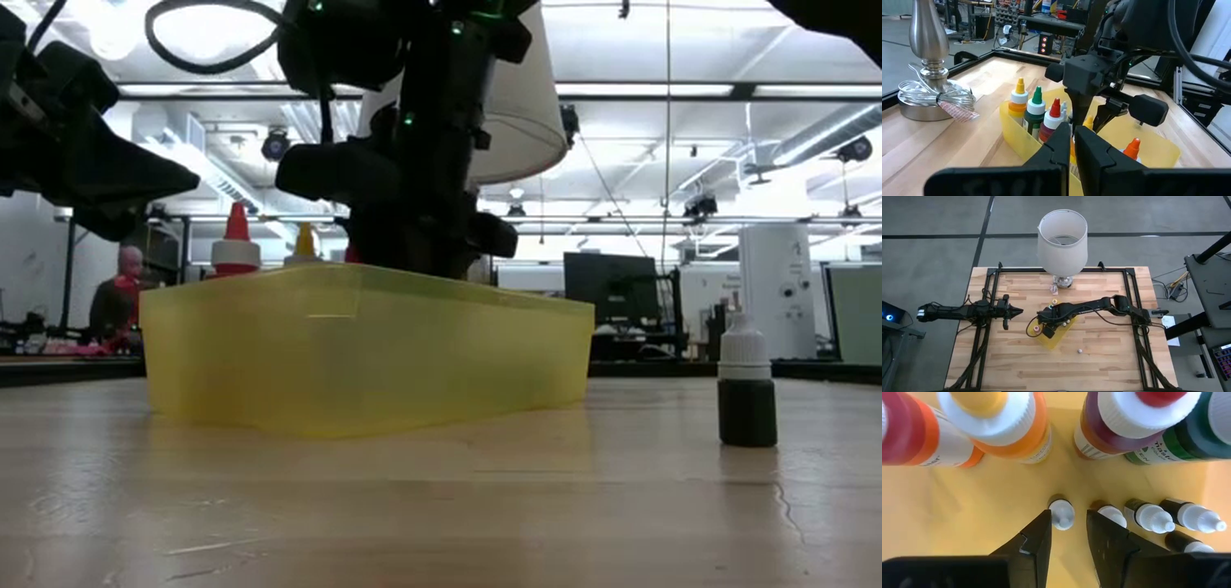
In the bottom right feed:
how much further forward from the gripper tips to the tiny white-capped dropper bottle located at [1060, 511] About 1.3 cm along the axis.
